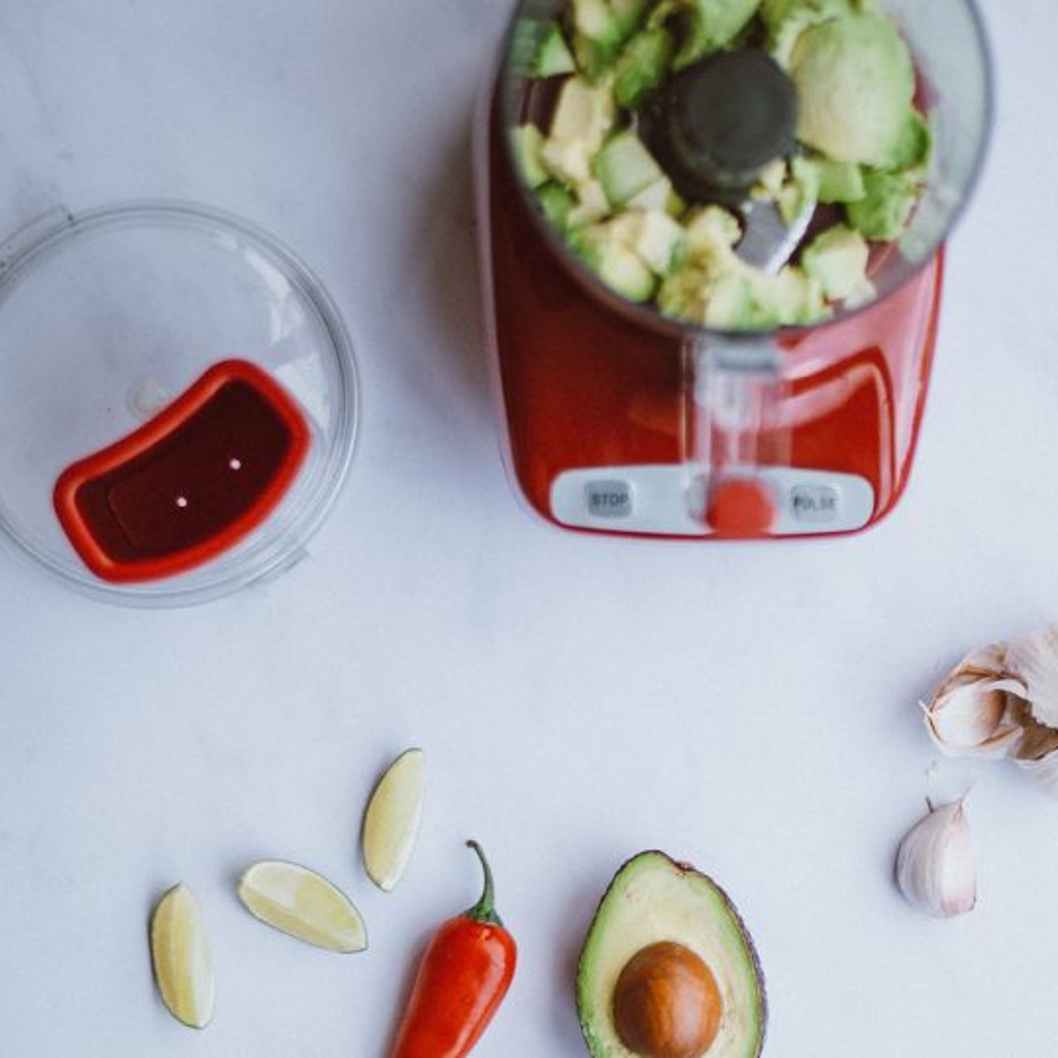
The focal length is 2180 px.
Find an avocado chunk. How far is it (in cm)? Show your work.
Location: (578, 130)
Edges: (562, 179), (591, 85)
Size in pixels = sqrt((591 - 562)**2 + (179 - 85)**2) = 98 px
Physical size ~ 2.5 cm
Distance from the camera = focal length * physical size / size in pixels = 2180 * 2.5 / 98 = 55.6 cm
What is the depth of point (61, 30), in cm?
68.0
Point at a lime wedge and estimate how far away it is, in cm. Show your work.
Location: (181, 956)
Edges: (171, 890), (193, 1027)
Size in pixels = sqrt((193 - 171)**2 + (1027 - 890)**2) = 139 px
Physical size ~ 4.4 cm
Distance from the camera = focal length * physical size / size in pixels = 2180 * 4.4 / 139 = 69.0 cm
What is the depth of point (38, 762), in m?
0.69
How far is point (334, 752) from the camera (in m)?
0.69
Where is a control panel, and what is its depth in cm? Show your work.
Location: (684, 499)
Edges: (550, 499), (872, 503)
Size in pixels = sqrt((872 - 550)**2 + (503 - 499)**2) = 322 px
Physical size ~ 9.3 cm
Distance from the camera = focal length * physical size / size in pixels = 2180 * 9.3 / 322 = 63.0 cm
